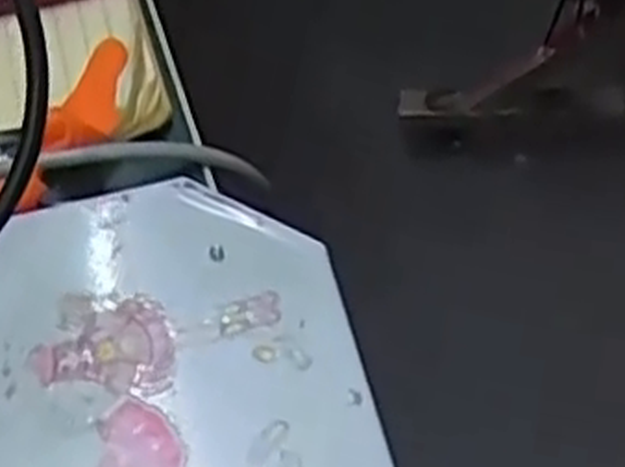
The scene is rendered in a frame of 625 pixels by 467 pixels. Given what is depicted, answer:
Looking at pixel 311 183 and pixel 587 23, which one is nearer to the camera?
pixel 587 23

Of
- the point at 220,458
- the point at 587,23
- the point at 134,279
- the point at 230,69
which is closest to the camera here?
the point at 220,458

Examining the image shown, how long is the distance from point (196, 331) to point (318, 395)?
0.039 metres

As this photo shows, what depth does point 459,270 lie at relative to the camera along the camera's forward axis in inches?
53.38

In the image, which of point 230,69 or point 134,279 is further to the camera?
point 230,69

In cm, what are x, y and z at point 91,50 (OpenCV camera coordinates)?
(-7.6, -6.3, 37.4)

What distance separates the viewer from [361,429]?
0.936ft

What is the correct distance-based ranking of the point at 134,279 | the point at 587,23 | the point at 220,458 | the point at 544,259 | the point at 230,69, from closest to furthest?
the point at 220,458
the point at 134,279
the point at 587,23
the point at 544,259
the point at 230,69

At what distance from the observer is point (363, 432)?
285mm

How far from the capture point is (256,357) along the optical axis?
29.7 centimetres

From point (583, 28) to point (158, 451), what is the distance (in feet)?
2.807

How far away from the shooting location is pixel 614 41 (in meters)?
1.060

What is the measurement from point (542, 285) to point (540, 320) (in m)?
0.070

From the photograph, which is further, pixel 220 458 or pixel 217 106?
pixel 217 106

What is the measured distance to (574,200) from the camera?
125.7 cm

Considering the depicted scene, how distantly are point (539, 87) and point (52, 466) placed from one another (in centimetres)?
90.7

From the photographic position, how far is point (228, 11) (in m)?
1.428

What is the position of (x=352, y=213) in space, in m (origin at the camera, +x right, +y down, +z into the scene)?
(0.050, -0.026, 1.399)

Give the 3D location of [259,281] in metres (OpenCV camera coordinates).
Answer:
(-0.015, 0.014, 0.312)

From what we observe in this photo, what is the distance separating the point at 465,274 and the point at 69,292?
1090mm

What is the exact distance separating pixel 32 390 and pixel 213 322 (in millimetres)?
52

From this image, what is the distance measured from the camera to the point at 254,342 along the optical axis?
30.1cm

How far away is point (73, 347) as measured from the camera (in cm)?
30.2
